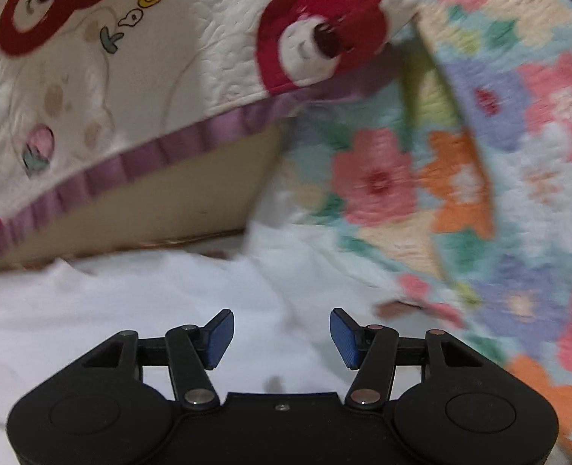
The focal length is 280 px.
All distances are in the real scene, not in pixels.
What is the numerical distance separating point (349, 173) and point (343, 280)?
17.2 centimetres

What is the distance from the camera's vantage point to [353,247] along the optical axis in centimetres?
39.4

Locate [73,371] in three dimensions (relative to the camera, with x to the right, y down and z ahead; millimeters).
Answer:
(-57, 36, 53)

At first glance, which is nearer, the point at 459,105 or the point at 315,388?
the point at 315,388

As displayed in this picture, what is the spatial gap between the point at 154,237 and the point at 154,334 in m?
0.213

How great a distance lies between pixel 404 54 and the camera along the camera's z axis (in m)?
0.367

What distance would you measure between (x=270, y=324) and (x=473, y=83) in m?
0.416

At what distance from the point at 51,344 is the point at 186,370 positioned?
27.7cm

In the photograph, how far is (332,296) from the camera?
0.323 meters

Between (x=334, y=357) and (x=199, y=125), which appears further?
(x=199, y=125)

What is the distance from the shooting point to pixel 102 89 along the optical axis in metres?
0.289

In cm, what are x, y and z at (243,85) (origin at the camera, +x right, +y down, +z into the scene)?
(-5.3, -19.1, 32.8)

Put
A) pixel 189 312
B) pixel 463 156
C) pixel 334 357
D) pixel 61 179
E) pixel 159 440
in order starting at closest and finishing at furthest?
pixel 159 440 < pixel 334 357 < pixel 189 312 < pixel 61 179 < pixel 463 156

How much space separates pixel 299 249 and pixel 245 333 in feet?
0.540

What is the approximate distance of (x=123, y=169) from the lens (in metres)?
0.340

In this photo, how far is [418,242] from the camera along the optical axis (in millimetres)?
421

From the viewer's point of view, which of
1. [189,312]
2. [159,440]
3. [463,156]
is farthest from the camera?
[463,156]

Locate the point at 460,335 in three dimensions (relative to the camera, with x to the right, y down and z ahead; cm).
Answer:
(19.5, 11.0, 25.4)

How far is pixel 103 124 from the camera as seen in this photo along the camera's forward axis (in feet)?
1.016

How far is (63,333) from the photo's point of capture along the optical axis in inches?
8.72

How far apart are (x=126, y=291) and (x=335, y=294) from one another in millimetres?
256

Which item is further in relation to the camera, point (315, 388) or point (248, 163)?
point (248, 163)

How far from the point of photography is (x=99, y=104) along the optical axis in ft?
0.972
